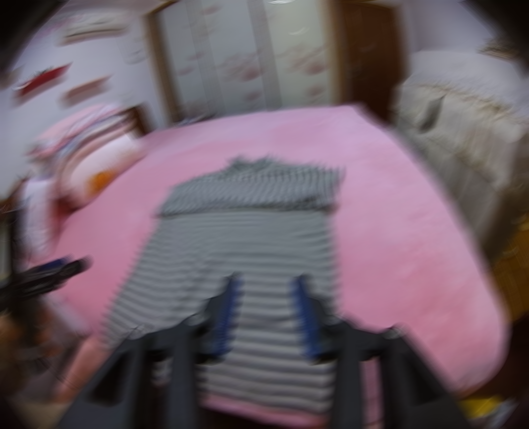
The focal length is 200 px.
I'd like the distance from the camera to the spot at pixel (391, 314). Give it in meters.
~0.226 m

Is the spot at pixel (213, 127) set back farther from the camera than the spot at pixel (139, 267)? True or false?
true

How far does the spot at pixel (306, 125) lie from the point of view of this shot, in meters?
~0.955 m

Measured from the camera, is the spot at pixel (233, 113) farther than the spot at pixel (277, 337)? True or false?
true

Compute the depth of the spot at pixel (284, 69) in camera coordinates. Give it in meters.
~1.659 m

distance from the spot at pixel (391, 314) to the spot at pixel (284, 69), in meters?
~2.297 m

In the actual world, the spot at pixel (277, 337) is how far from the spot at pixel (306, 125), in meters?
~1.010 m

